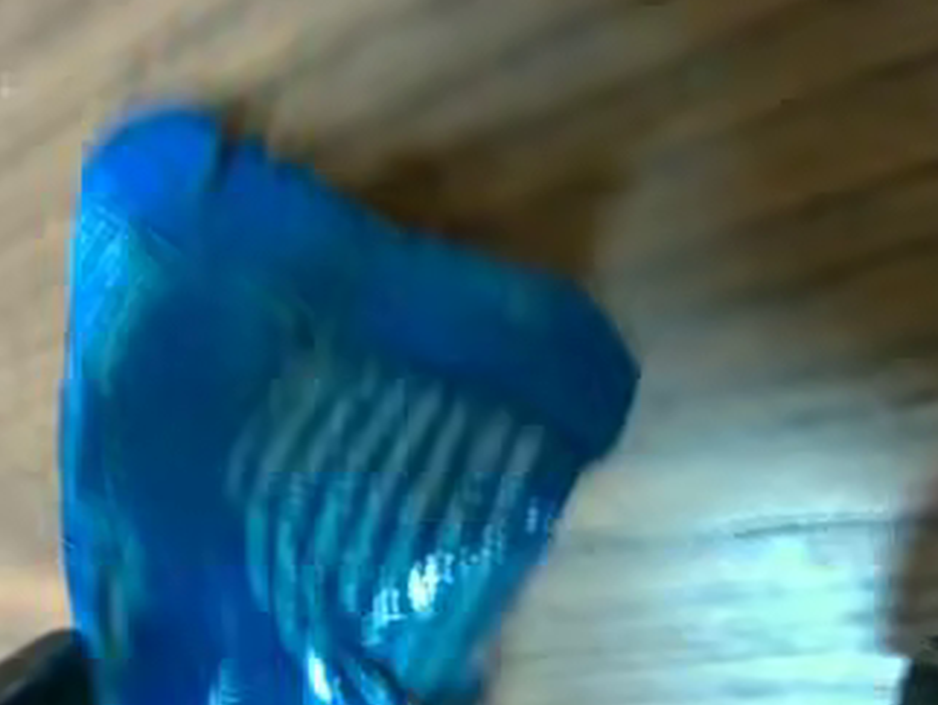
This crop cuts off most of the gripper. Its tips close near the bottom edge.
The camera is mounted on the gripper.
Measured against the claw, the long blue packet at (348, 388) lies left.
